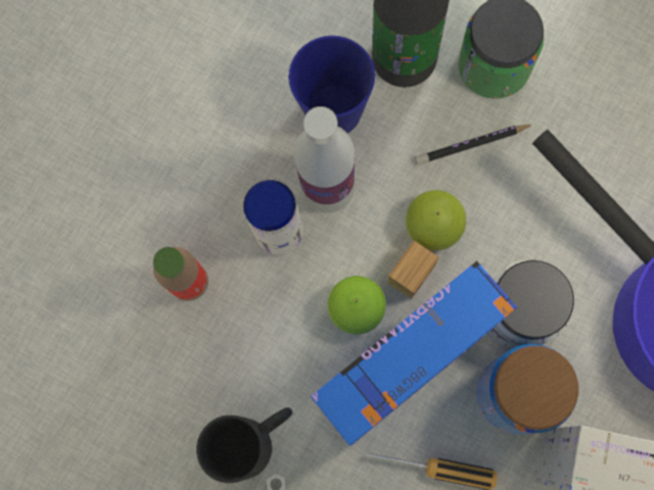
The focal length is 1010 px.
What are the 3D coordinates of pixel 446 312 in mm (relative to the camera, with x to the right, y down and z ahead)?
(96, 55, 816)

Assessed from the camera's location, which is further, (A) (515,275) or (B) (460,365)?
(B) (460,365)

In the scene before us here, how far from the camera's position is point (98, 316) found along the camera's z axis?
111.6 centimetres

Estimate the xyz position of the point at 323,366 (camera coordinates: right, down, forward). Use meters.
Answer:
(-0.004, 0.133, 1.097)

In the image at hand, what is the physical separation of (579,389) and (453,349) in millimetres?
330

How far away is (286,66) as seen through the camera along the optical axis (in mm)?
1166

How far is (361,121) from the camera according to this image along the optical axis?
1.150 meters

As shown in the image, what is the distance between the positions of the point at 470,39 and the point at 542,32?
0.243 feet

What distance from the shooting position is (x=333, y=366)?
109.7 cm

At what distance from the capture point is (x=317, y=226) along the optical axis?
1128 millimetres

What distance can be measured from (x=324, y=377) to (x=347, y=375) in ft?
0.950

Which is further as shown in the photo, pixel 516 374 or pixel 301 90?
pixel 301 90

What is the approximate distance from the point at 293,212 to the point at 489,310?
0.851 ft

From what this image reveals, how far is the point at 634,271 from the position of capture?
1107 mm

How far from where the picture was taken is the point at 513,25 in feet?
3.466

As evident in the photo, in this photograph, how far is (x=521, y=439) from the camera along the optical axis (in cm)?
107.6

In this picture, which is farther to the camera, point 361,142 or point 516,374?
point 361,142

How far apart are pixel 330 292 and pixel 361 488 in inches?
8.29

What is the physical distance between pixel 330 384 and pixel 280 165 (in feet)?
1.295

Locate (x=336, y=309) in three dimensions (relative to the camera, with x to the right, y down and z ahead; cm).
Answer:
(1.0, 6.8, 105.8)

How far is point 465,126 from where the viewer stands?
1.145 m
